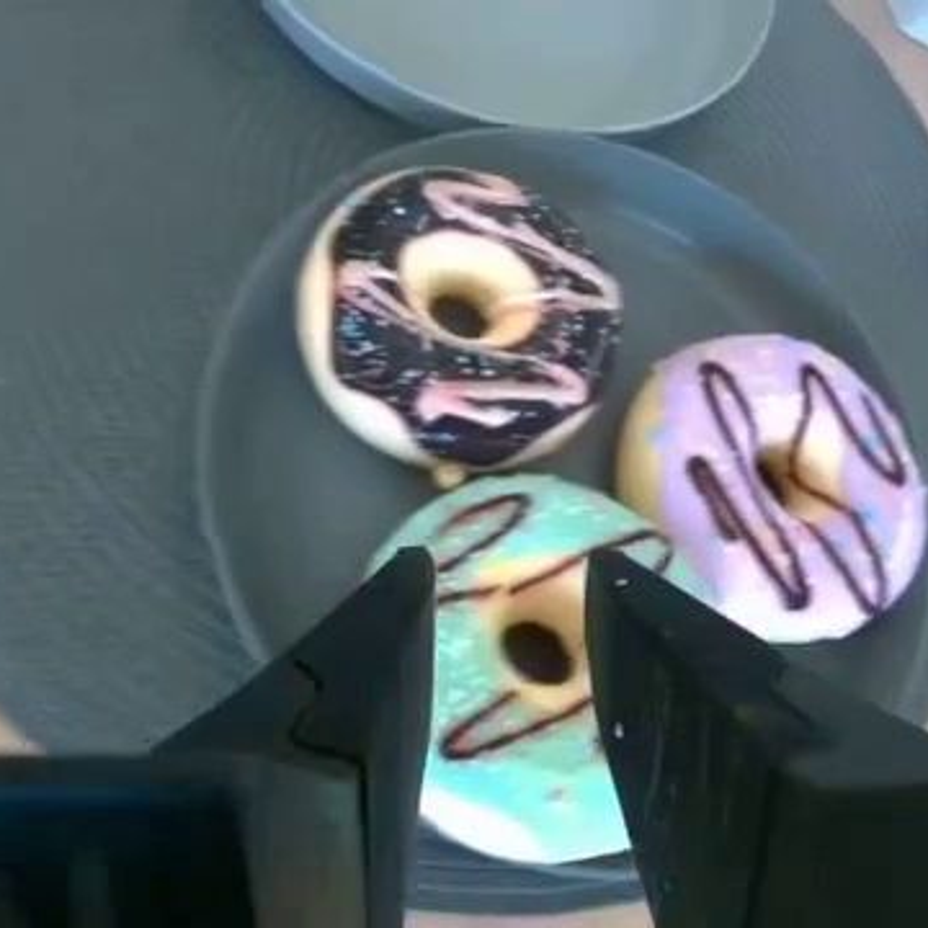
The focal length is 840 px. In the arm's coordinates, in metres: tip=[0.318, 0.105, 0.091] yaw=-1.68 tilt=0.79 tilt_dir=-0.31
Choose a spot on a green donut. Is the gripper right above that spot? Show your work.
Green donut: pixel (522, 676)
Where the gripper would land: (395, 706)
Gap right in the image ≈ 0.020 m
Gap up in the image ≈ 0.002 m
Image right, in the arm's axes = (cos(yaw), sin(yaw)) = (cos(-1.68), sin(-1.68)) = (-0.109, -0.994)
Image up, in the arm's axes = (-sin(yaw), cos(yaw)) = (0.994, -0.109)
Move = gap right × image right + gap up × image up = 0.020 × (-0.109, -0.994) + 0.002 × (0.994, -0.109) = (0.000, -0.020) m
Target = tip + move = (0.318, 0.105) + (0.000, -0.020) = (0.318, 0.085) m
Length of the move = √(0.000² + (-0.020)²) = 0.02000 m
Lined up (within 0.02 m)? 0.02000 ≥ 0.02, so no
